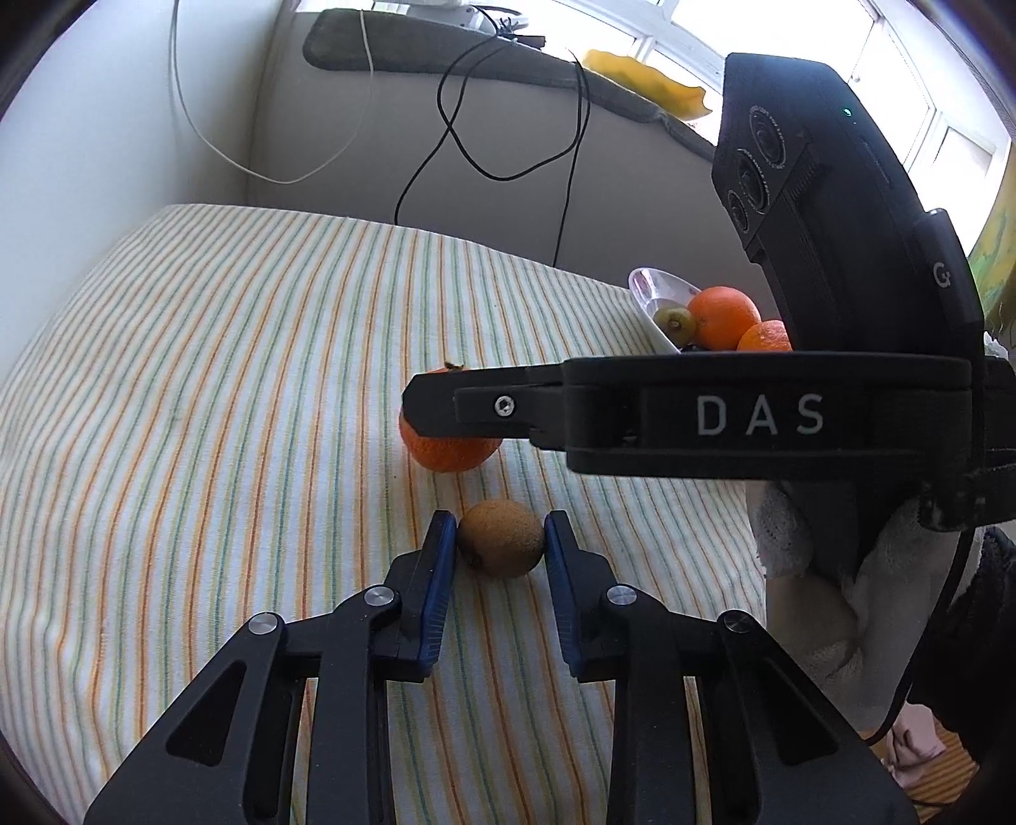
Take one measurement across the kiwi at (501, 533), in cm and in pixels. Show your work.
True span ≈ 2.6 cm
Edge pixels: (501, 499), (501, 579)
Apparent span = 579 − 499 = 80 px
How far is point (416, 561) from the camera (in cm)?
9.5
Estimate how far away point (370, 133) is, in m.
0.34
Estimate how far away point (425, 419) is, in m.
0.11
